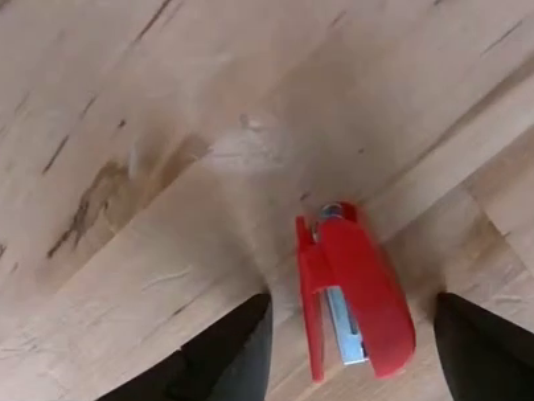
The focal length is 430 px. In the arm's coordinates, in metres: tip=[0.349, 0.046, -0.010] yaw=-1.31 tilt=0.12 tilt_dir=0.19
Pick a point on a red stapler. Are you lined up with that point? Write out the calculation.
Red stapler: at (357, 334)
Spot straight below the gripper: (360, 309)
Error right in the picture ≈ -0.001 m
Error up in the picture ≈ -0.003 m
Picture right, in the arm's axes = (cos(yaw), sin(yaw)) = (cos(-1.31), sin(-1.31)) = (0.258, -0.966)
Picture up, in the arm's axes = (-sin(yaw), cos(yaw)) = (0.966, 0.258)
Move = error right · picture right + error up · picture up = -0.001 · (0.258, -0.966) + (-0.003) · (0.966, 0.258) = (-0.003, 0.000) m
Goal = tip + move = (0.349, 0.046) + (-0.003, 0.000) = (0.346, 0.046) m
Length of the move = √((-0.003)² + 0.000²) = 0.003 m
Lined up (within 0.02 m)? 0.003 < 0.02, so yes
